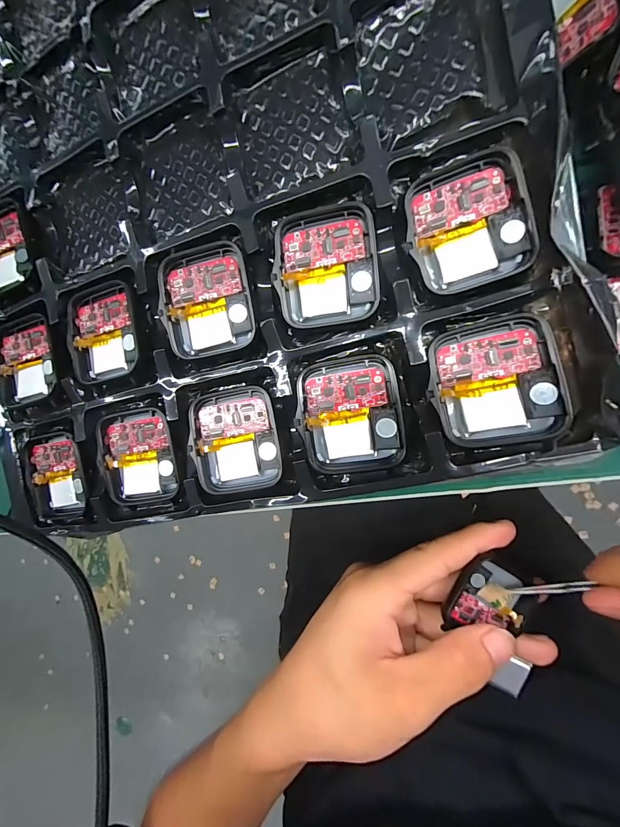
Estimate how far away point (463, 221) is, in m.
0.117
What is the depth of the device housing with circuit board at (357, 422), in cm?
13.1
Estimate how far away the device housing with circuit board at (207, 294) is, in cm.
14.1
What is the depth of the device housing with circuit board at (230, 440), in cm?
14.7
